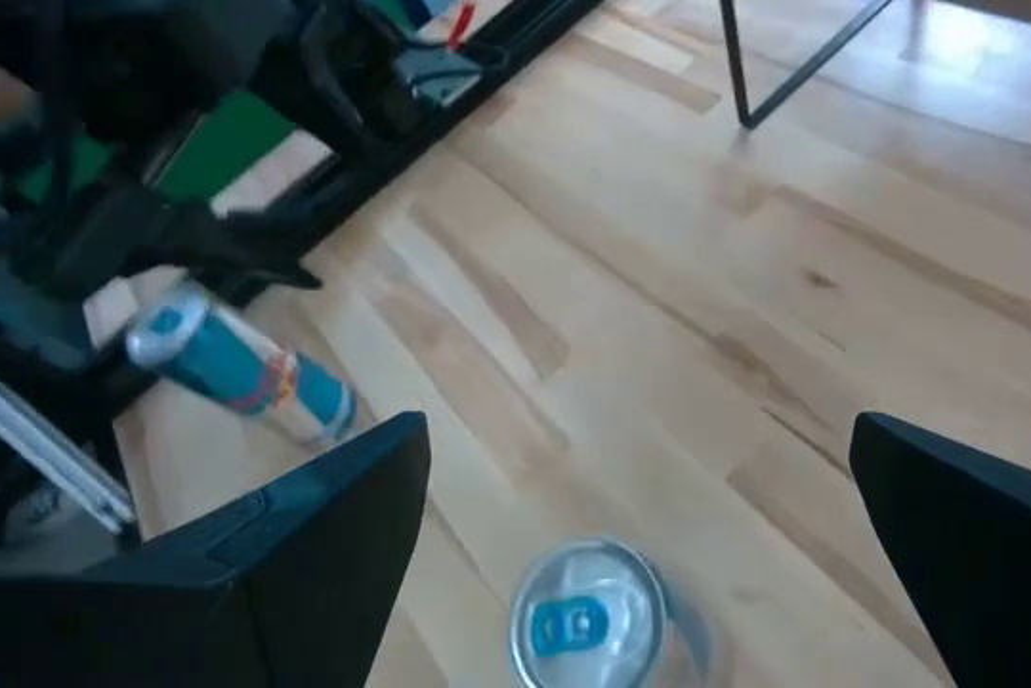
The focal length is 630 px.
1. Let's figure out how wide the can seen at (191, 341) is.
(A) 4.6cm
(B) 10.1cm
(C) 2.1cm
A
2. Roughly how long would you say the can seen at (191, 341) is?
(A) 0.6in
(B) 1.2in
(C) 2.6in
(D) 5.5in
D
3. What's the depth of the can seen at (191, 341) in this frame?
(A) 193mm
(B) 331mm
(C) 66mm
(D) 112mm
B
